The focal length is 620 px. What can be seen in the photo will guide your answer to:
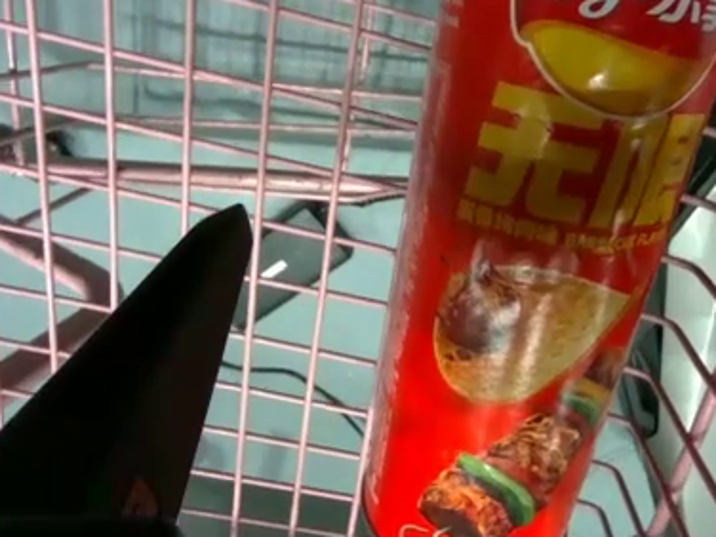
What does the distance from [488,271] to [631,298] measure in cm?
3.5

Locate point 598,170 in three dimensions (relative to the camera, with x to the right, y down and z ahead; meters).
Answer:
(0.049, -0.020, 0.118)

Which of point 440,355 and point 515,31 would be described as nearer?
point 515,31

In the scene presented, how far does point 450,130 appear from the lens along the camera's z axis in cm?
13.3

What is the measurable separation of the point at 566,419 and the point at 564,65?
8.5 centimetres

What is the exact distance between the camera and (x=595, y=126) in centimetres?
11.5

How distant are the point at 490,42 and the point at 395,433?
0.351 ft

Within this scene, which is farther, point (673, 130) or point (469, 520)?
point (469, 520)

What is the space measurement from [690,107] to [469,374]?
0.08 m

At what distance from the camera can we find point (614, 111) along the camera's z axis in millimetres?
113

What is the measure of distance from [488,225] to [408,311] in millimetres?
38

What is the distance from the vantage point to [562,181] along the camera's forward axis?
12.1cm

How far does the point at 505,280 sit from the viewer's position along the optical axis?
134 mm

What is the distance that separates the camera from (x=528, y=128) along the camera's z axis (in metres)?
0.12

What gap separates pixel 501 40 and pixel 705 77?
42 mm

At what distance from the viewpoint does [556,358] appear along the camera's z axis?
139 millimetres

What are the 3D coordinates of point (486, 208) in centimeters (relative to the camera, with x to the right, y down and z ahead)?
(2.8, -1.3, 13.0)

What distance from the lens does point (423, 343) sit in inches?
6.11

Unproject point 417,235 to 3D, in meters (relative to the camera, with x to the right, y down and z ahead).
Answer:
(0.015, -0.008, 0.150)

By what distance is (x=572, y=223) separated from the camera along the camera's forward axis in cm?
12.4
